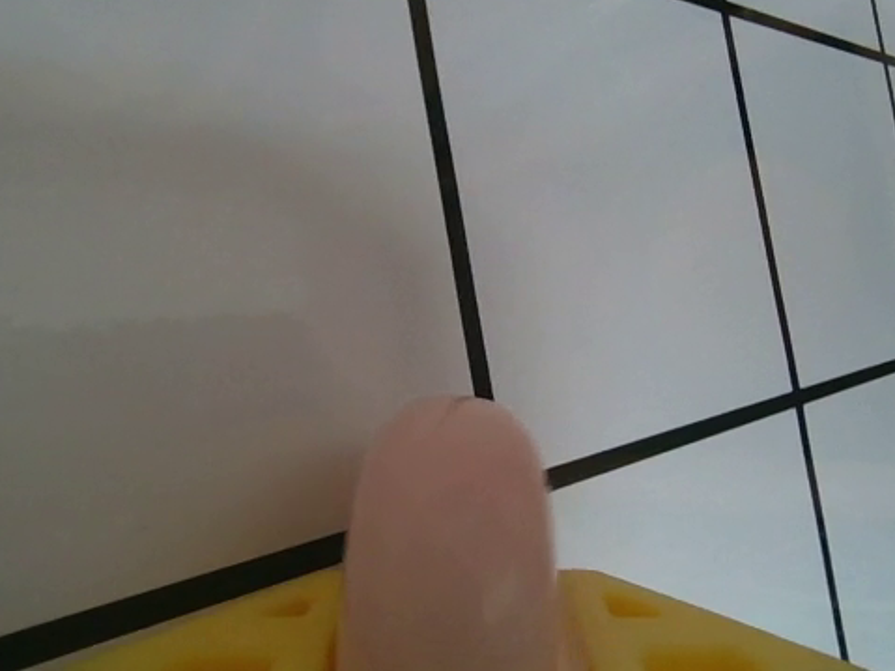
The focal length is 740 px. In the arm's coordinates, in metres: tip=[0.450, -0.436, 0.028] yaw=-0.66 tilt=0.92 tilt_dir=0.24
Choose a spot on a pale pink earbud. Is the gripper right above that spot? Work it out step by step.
Pale pink earbud: pixel (451, 509)
Going straight down, the gripper lands at: (459, 604)
Error right in the picture ≈ -0.012 m
Error up in the picture ≈ 0.012 m
Picture right, in the arm's axes = (cos(yaw), sin(yaw)) = (cos(-0.66), sin(-0.66)) = (0.790, -0.613)
Picture up, in the arm's axes = (-sin(yaw), cos(yaw)) = (0.613, 0.790)
Move = error right × picture right + error up × picture up = -0.012 × (0.790, -0.613) + 0.012 × (0.613, 0.790) = (-0.002, 0.017) m
New position = tip + move = (0.450, -0.436) + (-0.002, 0.017) = (0.448, -0.419) m
Distance to move = √((-0.002)² + 0.017²) = 0.017 m
Lined up (within 0.02 m)? 0.017 < 0.02, so yes
